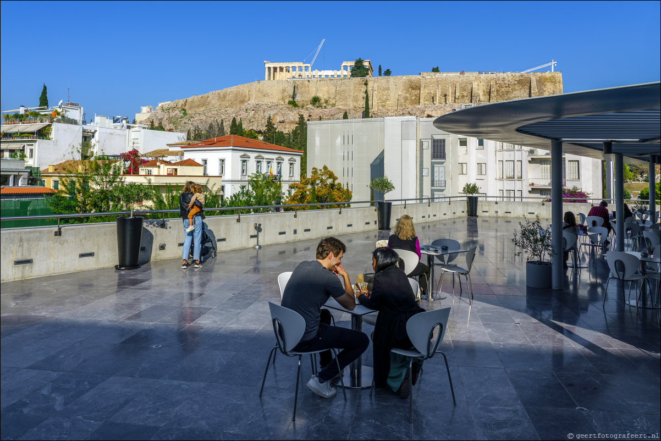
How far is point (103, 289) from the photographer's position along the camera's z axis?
7.25 m

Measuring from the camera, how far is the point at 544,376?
4141 mm

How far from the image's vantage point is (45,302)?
252 inches

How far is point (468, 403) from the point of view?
12.1 ft

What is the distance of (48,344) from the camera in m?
4.81

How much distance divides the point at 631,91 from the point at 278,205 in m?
9.00

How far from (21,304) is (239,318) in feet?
8.48

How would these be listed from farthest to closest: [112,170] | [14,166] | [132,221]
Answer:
1. [112,170]
2. [132,221]
3. [14,166]

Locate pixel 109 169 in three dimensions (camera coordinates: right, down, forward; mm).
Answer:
(-5340, -1227, 11398)

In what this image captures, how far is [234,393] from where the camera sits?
3.83 meters

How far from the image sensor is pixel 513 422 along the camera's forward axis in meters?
3.37

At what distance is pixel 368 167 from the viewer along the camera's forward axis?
64750mm

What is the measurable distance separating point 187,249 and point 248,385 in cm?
559

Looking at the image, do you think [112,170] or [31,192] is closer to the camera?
[31,192]

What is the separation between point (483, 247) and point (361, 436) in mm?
10295

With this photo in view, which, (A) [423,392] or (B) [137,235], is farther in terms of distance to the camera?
(B) [137,235]

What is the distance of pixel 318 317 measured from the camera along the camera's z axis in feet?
12.6

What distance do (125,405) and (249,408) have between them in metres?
0.94

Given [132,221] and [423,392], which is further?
[132,221]

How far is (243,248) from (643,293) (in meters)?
8.39

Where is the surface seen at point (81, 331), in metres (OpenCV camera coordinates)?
(-2.77, 1.23, 5.25)

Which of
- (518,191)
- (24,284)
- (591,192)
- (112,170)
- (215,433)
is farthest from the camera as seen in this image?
(518,191)

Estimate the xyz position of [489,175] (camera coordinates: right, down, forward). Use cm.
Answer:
(1985, -559, 5891)
